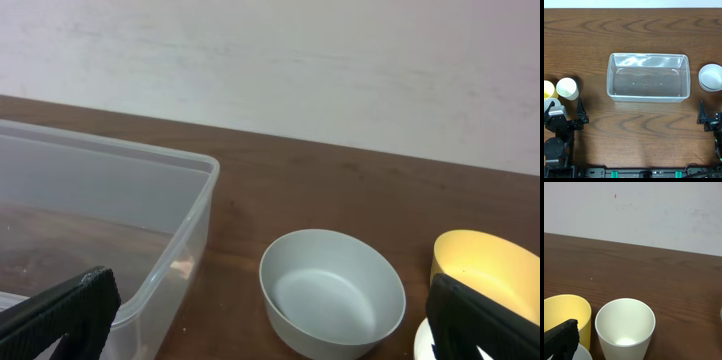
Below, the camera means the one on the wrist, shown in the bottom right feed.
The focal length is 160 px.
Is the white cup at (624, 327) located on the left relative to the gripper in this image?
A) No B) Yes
B)
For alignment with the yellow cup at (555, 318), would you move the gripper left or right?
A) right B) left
B)
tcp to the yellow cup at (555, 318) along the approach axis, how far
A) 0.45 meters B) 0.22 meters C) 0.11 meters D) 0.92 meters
C)
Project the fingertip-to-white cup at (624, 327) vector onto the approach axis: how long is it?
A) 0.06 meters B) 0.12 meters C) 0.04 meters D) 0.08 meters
B)
